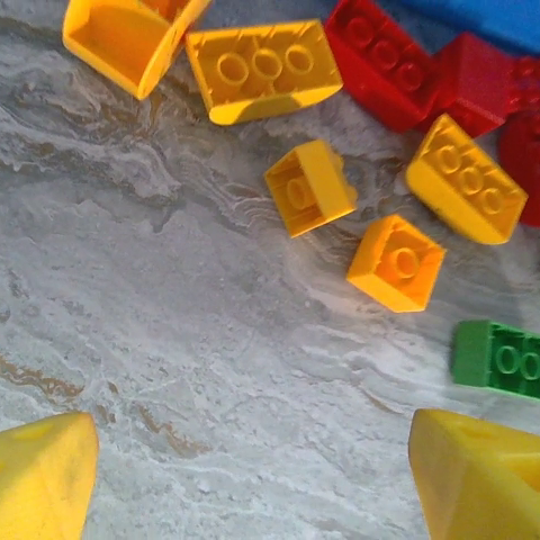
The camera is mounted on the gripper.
**Question:** 20 mm of clearance, enough for the orange lego at (398, 261)? (yes/no)
**Answer:** No.

**Question:** Range to the red lego at (390, 75) in mm? Reply in plain English.
**Answer:** 207 mm, roughly.

